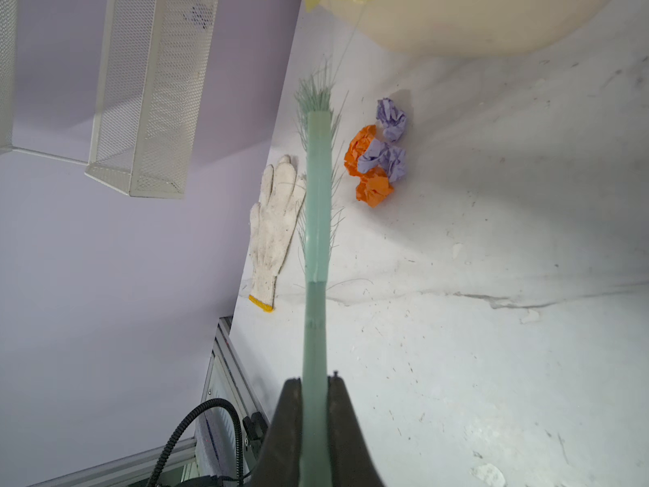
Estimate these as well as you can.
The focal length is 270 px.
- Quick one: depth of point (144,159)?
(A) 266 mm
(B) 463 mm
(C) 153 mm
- A
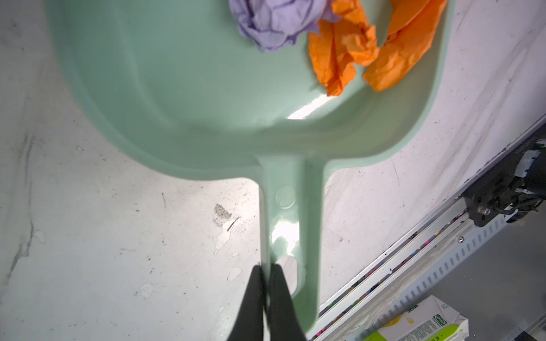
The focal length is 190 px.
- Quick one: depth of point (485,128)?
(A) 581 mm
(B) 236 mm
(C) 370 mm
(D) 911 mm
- B
